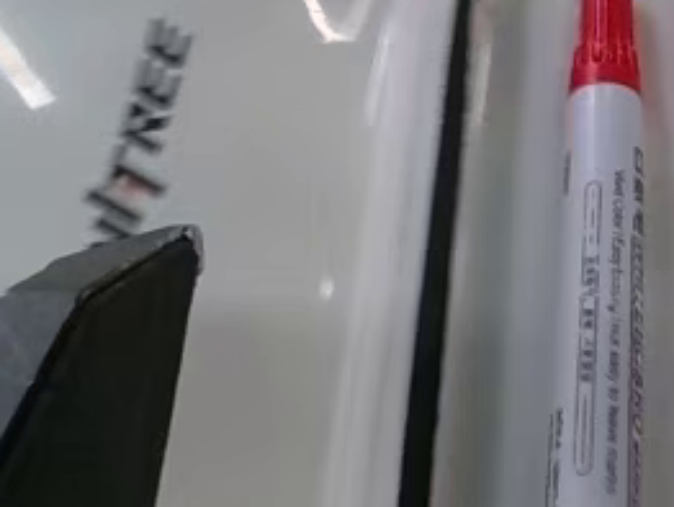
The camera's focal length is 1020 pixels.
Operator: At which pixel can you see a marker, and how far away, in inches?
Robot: (595, 341), 6.4 inches
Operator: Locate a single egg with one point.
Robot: I can't spot any single egg.
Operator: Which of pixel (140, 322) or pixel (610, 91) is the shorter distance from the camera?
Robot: Pixel (140, 322).
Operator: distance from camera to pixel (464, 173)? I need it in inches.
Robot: 7.5 inches.
